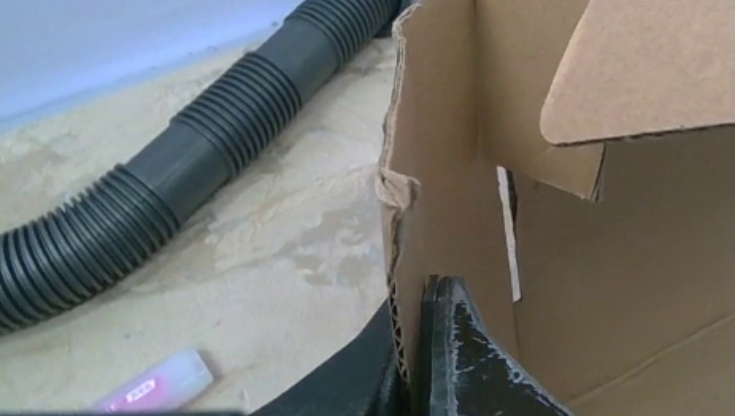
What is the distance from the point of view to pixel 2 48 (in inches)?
18.62

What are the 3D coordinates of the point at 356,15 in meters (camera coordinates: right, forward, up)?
(-0.006, 0.429, 0.121)

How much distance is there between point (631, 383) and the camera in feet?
0.89

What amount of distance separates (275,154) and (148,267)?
0.310 feet

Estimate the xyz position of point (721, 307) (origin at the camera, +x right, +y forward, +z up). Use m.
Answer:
(0.152, 0.275, -0.043)

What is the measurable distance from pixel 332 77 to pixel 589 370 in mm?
267

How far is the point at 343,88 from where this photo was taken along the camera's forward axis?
0.45 m

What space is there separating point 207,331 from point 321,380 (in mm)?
269

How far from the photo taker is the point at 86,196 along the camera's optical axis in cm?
36.2

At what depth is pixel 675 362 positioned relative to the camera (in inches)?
10.79

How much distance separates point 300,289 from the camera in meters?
0.36

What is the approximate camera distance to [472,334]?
10.8cm

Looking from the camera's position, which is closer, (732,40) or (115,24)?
(732,40)

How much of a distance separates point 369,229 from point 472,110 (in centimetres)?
20.9

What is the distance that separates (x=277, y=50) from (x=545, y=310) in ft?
0.80

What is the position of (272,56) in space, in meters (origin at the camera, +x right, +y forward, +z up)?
(-0.053, 0.401, 0.087)

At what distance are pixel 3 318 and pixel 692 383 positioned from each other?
314mm

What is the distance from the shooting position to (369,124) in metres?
0.42

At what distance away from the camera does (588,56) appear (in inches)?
4.53

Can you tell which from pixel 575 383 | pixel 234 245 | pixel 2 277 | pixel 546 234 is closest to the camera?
pixel 546 234

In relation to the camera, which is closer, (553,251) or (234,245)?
(553,251)

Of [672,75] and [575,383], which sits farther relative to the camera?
[575,383]

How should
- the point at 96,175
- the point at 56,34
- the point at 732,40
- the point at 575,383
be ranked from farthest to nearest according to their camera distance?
the point at 56,34 > the point at 96,175 > the point at 575,383 > the point at 732,40
